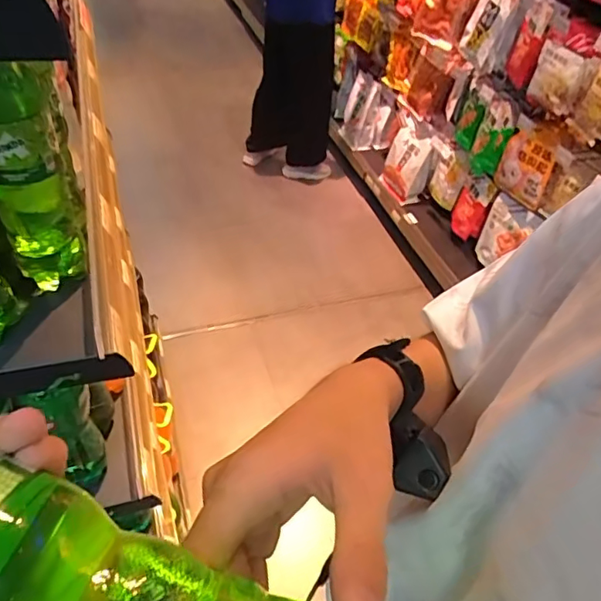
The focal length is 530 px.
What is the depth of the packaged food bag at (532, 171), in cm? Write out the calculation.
Edge pixels: (560, 123), (522, 204)
Real size ≈ 29.7 cm
Apparent size = sqrt((560 - 522)^2 + (204 - 123)^2) = 89 px
Depth = focal length * real size / apparent size = 530 * 29.7 / 89 = 176.9 cm
